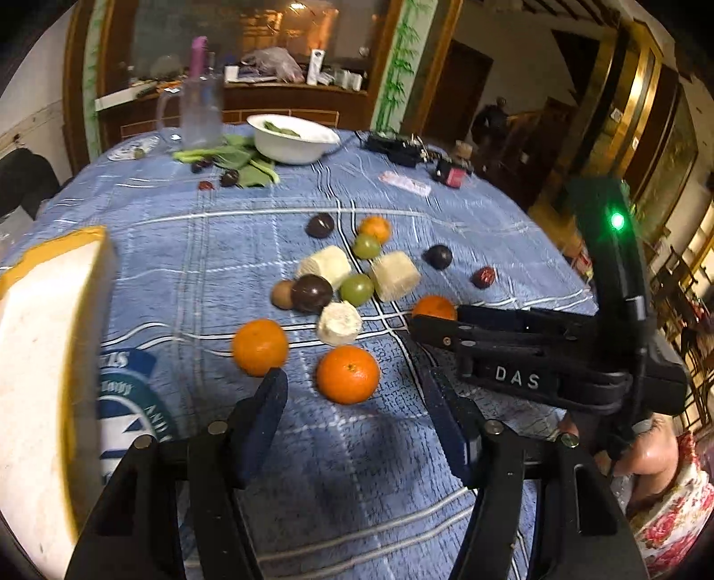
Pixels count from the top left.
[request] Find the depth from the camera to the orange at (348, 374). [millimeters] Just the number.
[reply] 147
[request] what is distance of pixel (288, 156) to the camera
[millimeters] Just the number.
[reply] 358
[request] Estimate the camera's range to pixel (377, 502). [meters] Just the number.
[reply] 0.120
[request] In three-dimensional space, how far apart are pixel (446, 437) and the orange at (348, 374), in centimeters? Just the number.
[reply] 7.2
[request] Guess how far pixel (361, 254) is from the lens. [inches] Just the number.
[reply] 10.1
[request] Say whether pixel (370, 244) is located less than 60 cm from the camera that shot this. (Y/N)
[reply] Y
